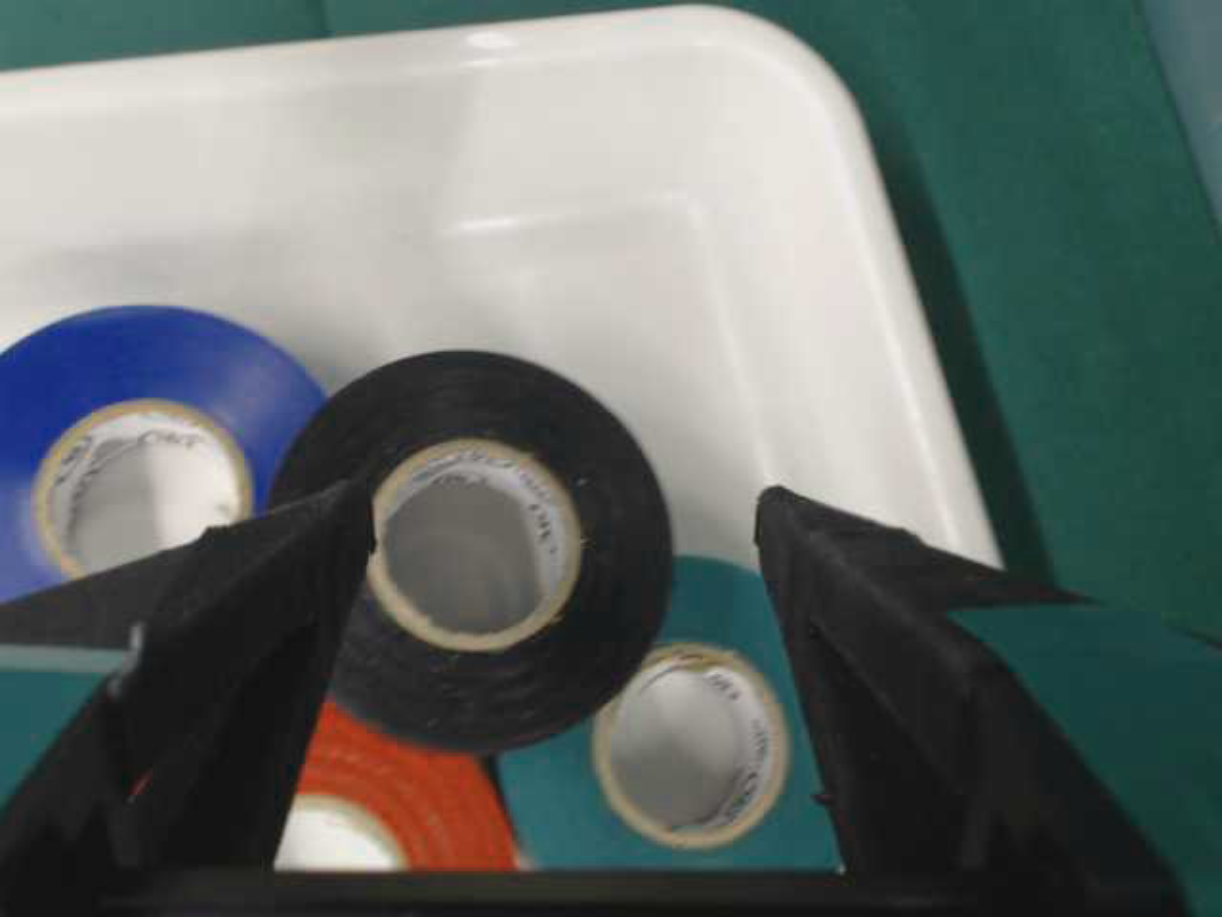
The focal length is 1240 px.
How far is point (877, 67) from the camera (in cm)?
30.7
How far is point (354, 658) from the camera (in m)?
0.203
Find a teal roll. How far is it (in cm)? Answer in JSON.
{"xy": [699, 738], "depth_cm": 24.5}
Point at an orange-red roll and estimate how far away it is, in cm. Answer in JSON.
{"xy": [401, 803], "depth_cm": 21.5}
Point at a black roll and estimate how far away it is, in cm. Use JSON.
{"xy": [480, 556], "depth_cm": 24.9}
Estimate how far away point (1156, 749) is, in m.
0.079
